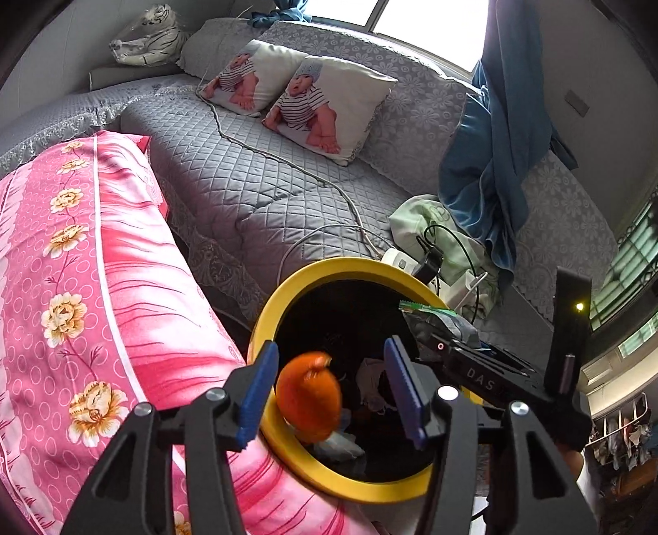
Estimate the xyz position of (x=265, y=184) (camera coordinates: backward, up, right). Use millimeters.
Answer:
(-534, 184, -140)

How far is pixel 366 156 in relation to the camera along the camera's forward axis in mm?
873

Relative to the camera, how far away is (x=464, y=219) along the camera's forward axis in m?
0.589

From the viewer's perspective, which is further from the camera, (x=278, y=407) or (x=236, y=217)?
(x=236, y=217)

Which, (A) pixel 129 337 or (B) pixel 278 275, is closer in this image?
(A) pixel 129 337

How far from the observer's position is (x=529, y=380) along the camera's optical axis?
118 mm

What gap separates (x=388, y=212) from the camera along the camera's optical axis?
660mm

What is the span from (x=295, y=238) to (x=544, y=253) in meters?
0.814

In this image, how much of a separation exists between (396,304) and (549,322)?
83.4 cm

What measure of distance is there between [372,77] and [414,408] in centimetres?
90.1

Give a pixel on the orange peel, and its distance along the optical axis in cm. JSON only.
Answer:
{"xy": [308, 400], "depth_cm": 15.2}

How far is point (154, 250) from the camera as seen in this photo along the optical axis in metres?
0.227

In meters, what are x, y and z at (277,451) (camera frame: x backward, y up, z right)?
(-0.148, -0.133, -0.038)

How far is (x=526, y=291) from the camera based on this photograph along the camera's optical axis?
27.95 inches

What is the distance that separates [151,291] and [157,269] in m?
0.035

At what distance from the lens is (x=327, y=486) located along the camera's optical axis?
0.447ft

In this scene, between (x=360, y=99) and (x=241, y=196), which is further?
(x=360, y=99)

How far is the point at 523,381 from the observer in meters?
0.114
